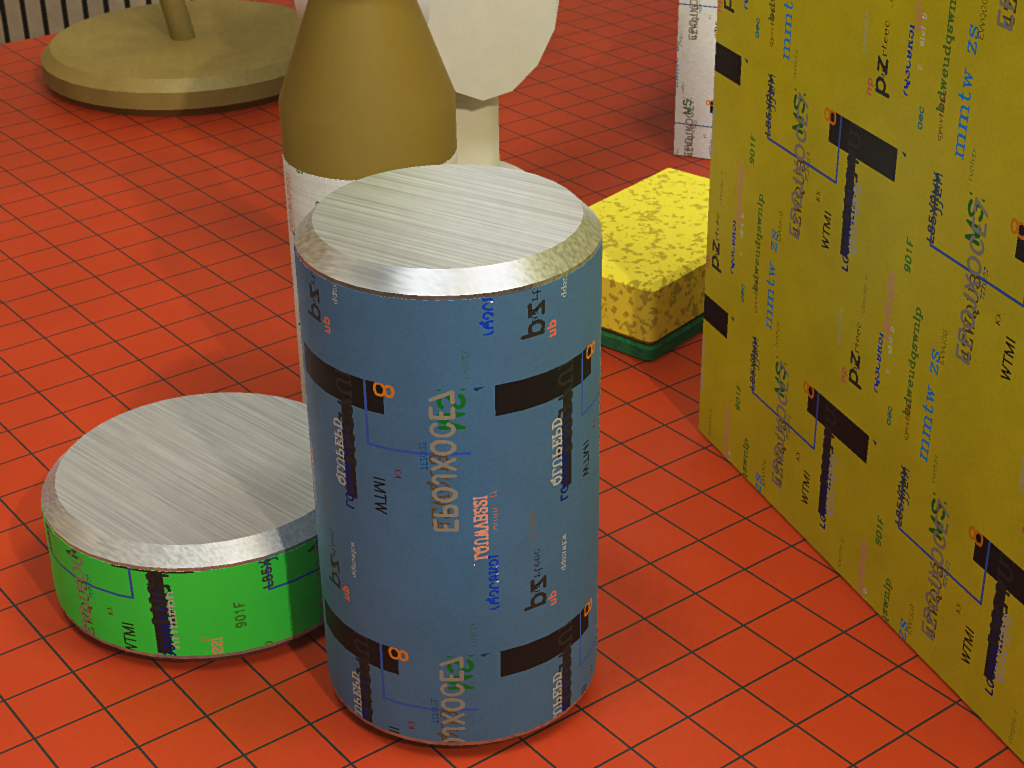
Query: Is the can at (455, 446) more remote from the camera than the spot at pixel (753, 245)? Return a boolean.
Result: False
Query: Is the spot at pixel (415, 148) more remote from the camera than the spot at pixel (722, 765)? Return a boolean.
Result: True
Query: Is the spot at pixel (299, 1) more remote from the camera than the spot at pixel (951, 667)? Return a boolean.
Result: True
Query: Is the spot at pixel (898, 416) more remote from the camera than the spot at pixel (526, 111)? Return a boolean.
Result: False
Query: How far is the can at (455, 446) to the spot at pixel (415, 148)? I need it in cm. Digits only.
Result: 13.1
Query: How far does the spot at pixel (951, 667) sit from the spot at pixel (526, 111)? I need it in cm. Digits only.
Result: 43.7
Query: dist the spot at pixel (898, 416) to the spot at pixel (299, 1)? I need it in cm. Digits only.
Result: 27.2
